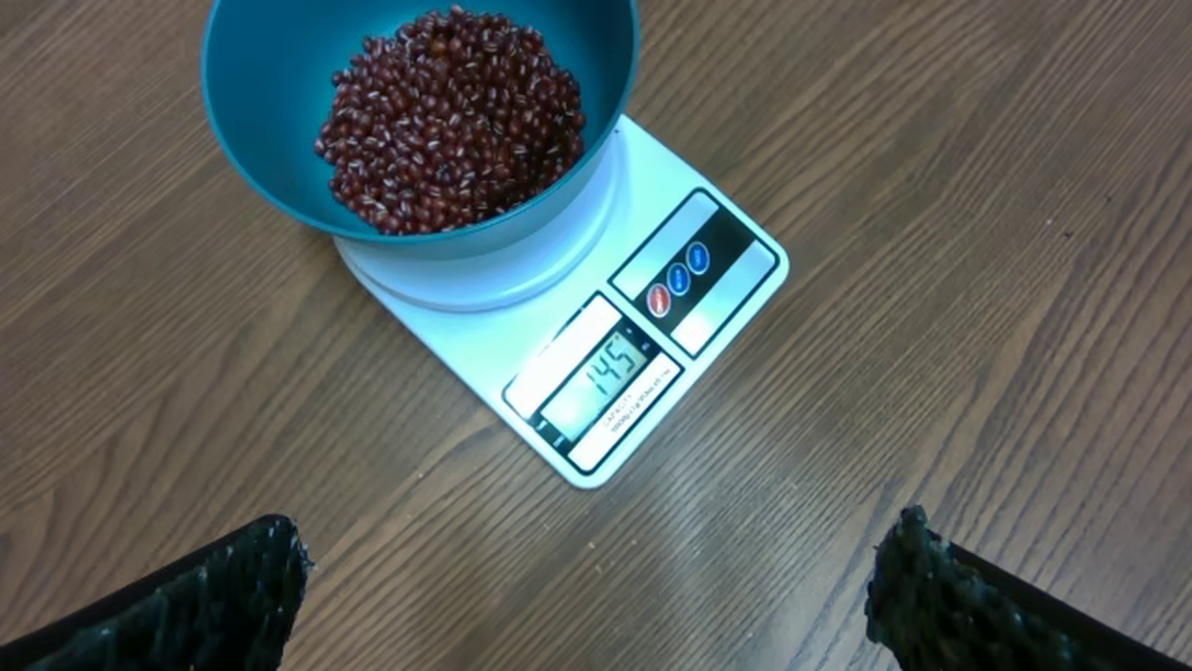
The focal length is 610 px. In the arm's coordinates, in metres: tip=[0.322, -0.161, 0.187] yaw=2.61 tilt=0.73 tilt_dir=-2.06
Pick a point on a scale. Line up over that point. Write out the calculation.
Scale: at (708, 280)
Spot straight below the gripper: (610, 521)
Error right in the picture: about 0.046 m
Error up in the picture: about 0.111 m
Picture right, in the arm's axes = (cos(yaw), sin(yaw)) = (cos(2.61), sin(2.61)) = (-0.862, 0.507)
Picture up, in the arm's axes = (-sin(yaw), cos(yaw)) = (-0.507, -0.862)
Move = error right * picture right + error up * picture up = 0.046 * (-0.862, 0.507) + 0.111 * (-0.507, -0.862) = (-0.096, -0.072) m
Target = tip + move = (0.322, -0.161) + (-0.096, -0.072) = (0.226, -0.233) m
Distance to move = sqrt((-0.096)^2 + (-0.072)^2) = 0.120 m
Lined up already (within 0.02 m)? 0.120 >= 0.02, so no
